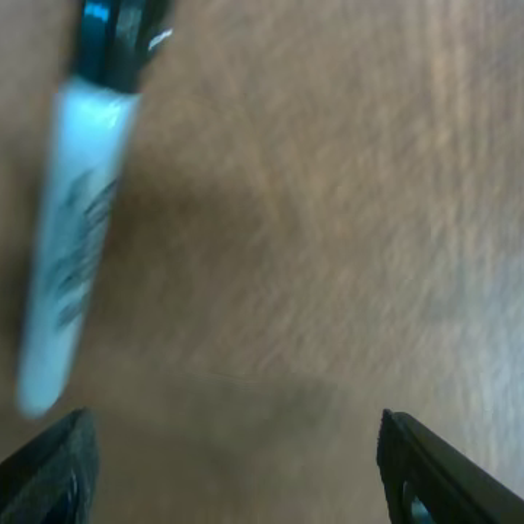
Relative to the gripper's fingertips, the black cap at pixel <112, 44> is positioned 1 in to the left, 3 in up and 1 in forward.
